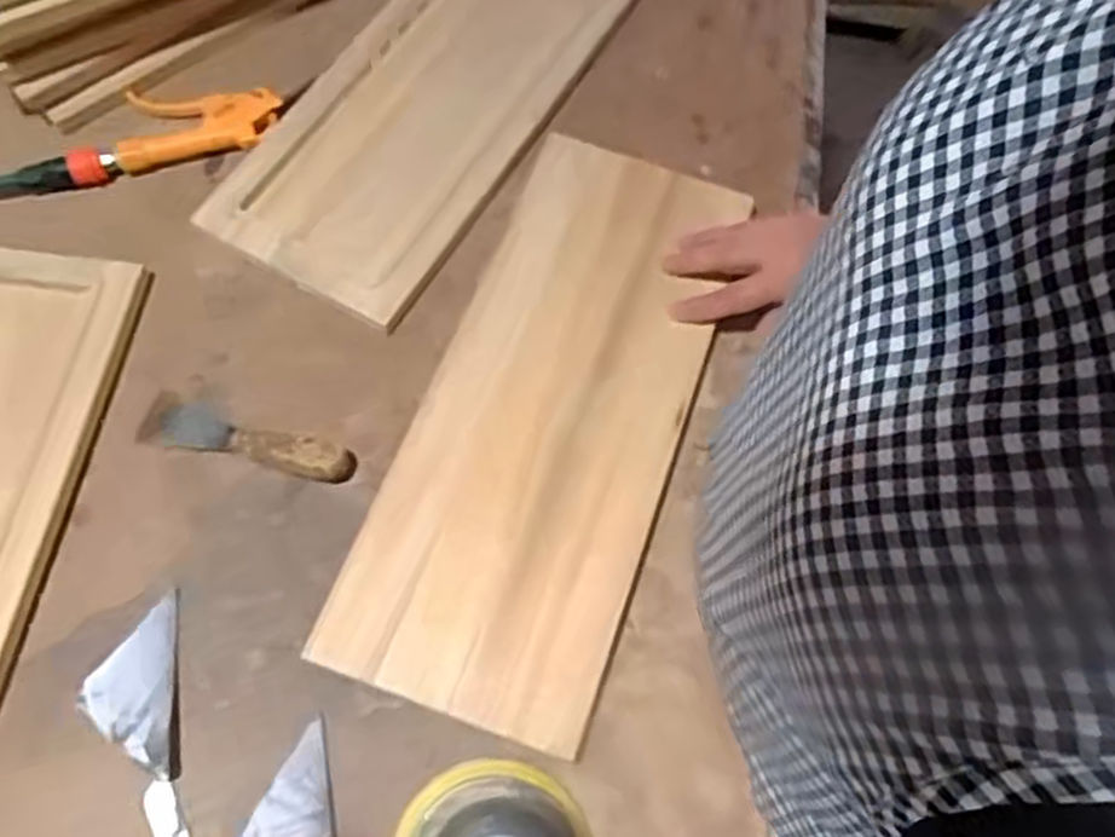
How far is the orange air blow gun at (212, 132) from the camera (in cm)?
73.8
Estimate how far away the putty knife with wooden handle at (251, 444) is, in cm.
62.4
